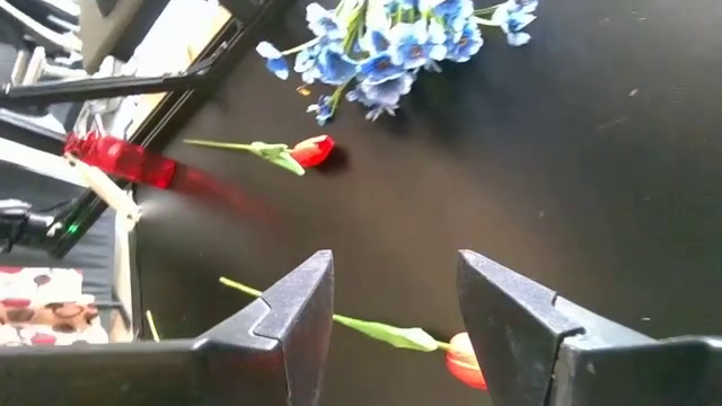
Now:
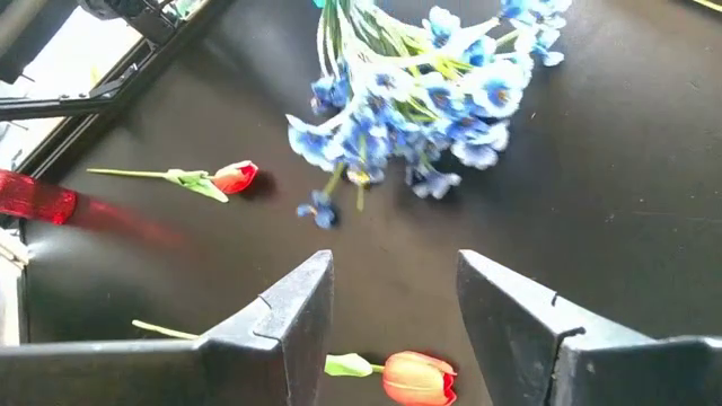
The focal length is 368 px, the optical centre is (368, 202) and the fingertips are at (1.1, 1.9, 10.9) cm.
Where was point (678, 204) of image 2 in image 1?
out of view
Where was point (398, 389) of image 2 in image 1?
[462, 368]
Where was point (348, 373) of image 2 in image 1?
[412, 347]
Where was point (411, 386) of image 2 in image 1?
[474, 366]
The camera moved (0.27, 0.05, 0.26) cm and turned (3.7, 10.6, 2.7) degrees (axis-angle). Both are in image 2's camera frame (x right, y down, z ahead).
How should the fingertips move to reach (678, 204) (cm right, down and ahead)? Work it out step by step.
Same point in image 1: out of view, so can't triangulate
Depth ≈ 22.8 cm
Right of the camera ≈ 19.5 cm
Down from the camera ≈ 0.1 cm
Offset = (right, down, depth) - fingertips = (19.5, 0.1, 22.8) - (1.1, 1.9, 10.9) = (18.4, -1.8, 11.9) cm
Would the fingertips close on that exact spot? no
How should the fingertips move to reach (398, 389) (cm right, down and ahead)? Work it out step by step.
Same point in image 1: (462, 368)
Lens distortion: small
Corrected for the turn = (462, 368) rotated by (-3.7, -10.6, -2.7) degrees = (402, 389)
Disparity in x = 402 - 398 = 4 px, too small to triangulate
Depth ≈ 23.5 cm
Right of the camera = (x - centre x) × depth / focal length = (398 - 368) × 23.5 / 368 = 1.9 cm
Down from the camera = (y - centre y) × depth / focal length = (389 - 202) × 23.5 / 368 = 11.9 cm
Offset = (right, down, depth) - fingertips = (1.9, 11.9, 23.5) - (1.1, 1.9, 10.9) = (0.8, 10.0, 12.6) cm
Would the fingertips close on that exact spot? no
